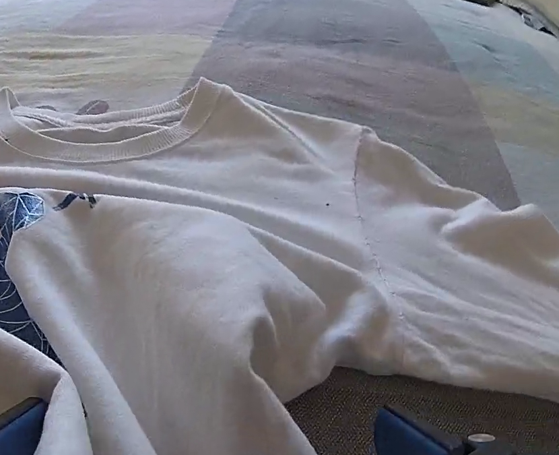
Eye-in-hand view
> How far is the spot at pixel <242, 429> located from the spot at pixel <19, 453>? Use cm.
5.5 cm or so.
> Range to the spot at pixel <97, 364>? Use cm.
Maybe 14.1 cm.
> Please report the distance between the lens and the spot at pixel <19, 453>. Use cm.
Looks like 9.4 cm.
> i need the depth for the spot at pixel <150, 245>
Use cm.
It's roughly 17.7 cm from the lens.
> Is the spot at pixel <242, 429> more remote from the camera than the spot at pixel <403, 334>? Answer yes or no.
No
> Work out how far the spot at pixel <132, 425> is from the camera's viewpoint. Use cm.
The depth is 12.3 cm.
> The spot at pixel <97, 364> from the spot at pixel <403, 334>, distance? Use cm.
Roughly 11.4 cm in a straight line.
